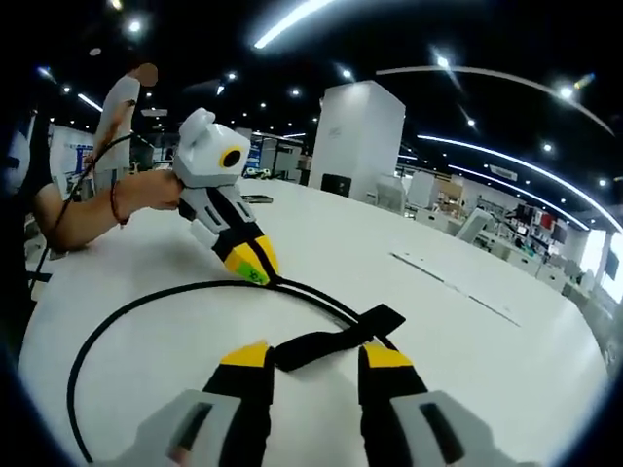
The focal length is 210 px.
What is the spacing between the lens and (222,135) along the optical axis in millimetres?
164

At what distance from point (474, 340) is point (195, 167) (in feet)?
1.13

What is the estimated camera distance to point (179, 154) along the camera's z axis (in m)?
0.16

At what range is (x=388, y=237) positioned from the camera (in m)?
0.49

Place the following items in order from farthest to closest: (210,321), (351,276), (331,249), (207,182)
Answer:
1. (331,249)
2. (351,276)
3. (207,182)
4. (210,321)

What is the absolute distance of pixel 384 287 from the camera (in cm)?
24.9

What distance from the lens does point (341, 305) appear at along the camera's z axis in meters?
0.19

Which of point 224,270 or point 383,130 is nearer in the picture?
point 224,270

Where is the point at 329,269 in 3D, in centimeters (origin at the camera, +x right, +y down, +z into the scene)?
(2.1, 2.7, 27.4)

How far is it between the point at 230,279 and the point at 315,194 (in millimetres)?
965

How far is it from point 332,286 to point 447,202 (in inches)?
111.94

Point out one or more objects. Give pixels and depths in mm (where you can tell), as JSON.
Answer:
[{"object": "black charging cable", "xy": [103, 328]}, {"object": "Velcro strap", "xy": [332, 339], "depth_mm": 142}]

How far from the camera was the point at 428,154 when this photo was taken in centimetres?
462.1

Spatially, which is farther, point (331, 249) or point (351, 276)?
point (331, 249)

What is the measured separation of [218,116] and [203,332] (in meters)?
6.50

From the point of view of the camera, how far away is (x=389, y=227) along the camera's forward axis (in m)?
0.62

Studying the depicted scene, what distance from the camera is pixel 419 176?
6.667 feet

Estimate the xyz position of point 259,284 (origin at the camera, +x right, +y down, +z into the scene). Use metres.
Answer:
(-0.055, 0.036, 0.202)
